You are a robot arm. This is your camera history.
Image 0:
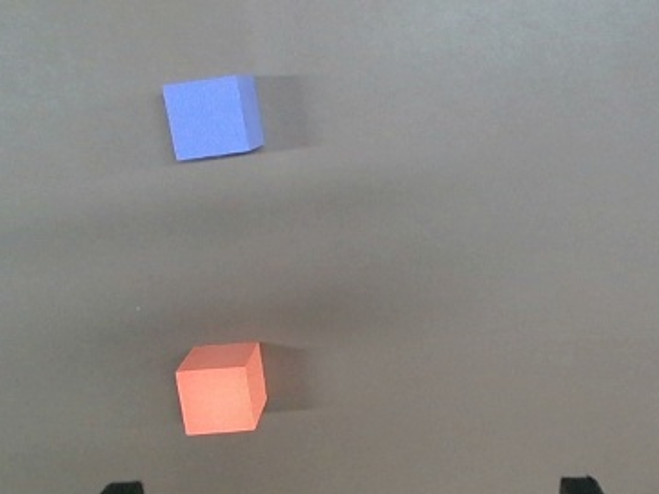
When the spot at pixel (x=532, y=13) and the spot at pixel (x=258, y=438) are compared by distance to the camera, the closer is the spot at pixel (x=532, y=13).
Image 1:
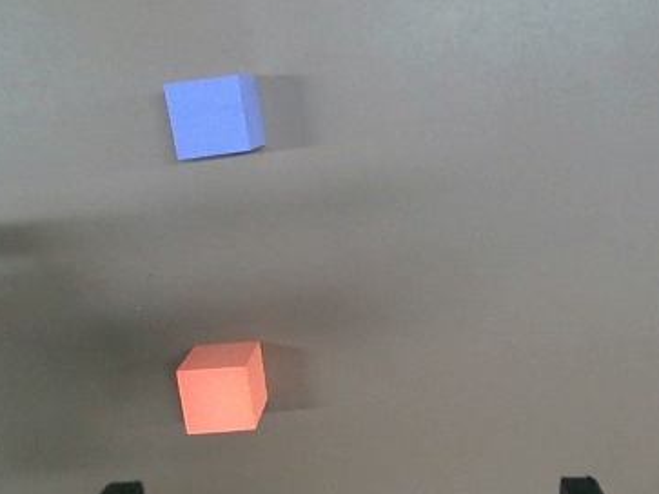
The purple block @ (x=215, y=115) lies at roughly 564 millimeters from the camera.
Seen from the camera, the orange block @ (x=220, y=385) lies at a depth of 625 millimeters.
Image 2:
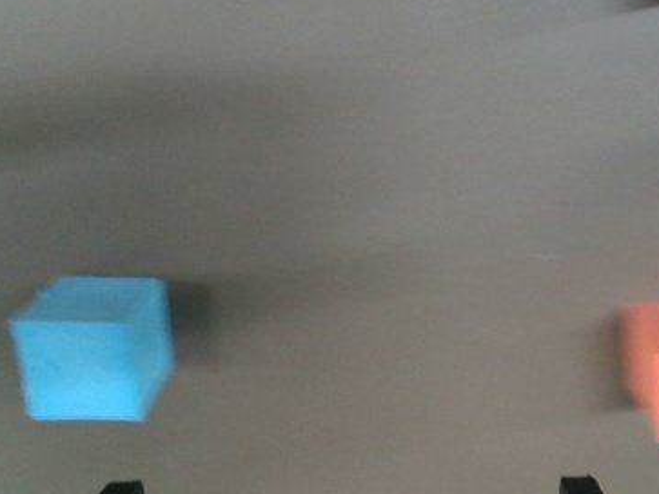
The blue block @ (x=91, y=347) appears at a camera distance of 383 millimeters.
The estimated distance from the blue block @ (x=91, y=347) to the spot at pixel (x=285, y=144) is 149 millimeters.
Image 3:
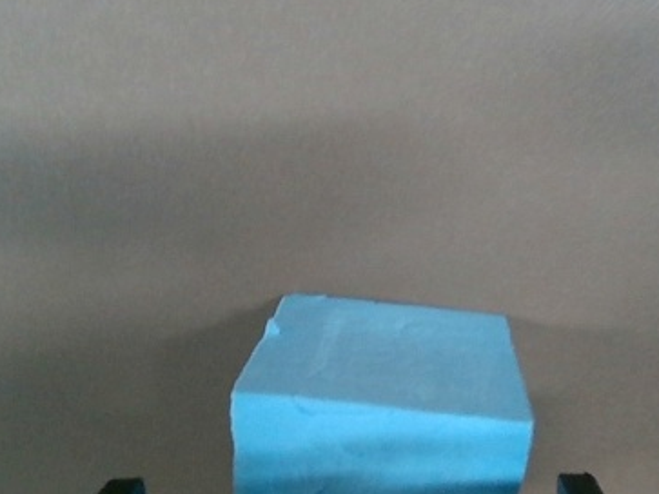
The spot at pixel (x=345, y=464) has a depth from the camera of 140 millimeters.
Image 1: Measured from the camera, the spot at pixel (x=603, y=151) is 591 millimeters away.
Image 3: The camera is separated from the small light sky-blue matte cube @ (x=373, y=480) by 140 millimeters.
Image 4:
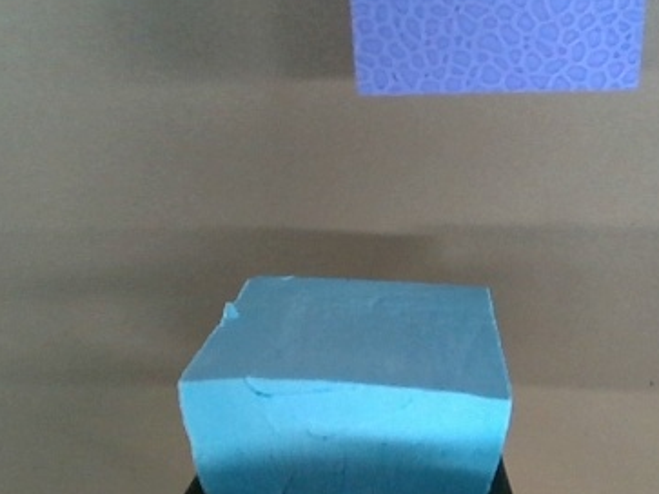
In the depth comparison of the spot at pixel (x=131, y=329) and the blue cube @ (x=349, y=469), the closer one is the blue cube @ (x=349, y=469).
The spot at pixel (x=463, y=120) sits 207 millimeters from the camera.
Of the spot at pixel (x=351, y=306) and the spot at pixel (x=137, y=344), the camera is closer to the spot at pixel (x=351, y=306).
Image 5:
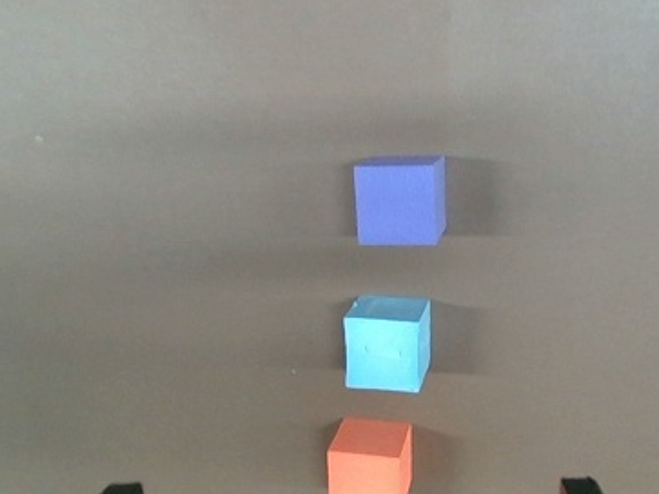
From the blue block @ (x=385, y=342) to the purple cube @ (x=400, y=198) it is 114 millimeters.
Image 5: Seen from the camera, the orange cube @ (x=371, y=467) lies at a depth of 590 millimeters.
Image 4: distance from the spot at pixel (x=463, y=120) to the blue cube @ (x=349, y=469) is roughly 116 millimeters
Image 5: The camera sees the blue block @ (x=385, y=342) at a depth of 548 millimeters.
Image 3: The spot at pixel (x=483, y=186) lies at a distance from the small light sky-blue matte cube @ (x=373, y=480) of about 82 millimeters.
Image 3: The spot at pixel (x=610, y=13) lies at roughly 166 millimeters from the camera.
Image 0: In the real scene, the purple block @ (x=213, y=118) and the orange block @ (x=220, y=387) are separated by 231 millimeters, point to point.
